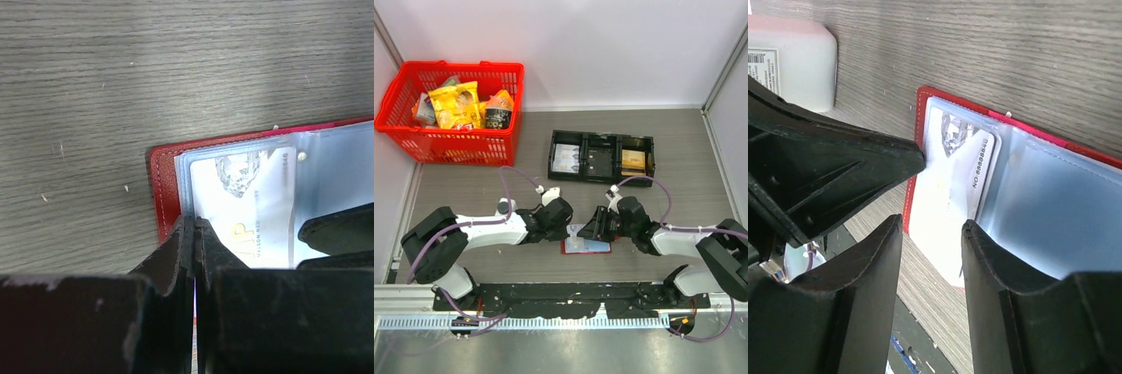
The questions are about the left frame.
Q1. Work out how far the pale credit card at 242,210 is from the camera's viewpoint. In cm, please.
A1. It's 16.0 centimetres away.

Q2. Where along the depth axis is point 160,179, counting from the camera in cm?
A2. About 14.4 centimetres.

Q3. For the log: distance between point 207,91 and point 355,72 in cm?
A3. Close to 8.6 centimetres.

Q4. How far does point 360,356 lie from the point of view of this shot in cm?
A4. It's about 2.8 centimetres away.

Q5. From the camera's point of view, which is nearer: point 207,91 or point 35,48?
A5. Point 35,48 is the nearer one.

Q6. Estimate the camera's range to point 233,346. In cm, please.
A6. Roughly 3.0 centimetres from the viewpoint.

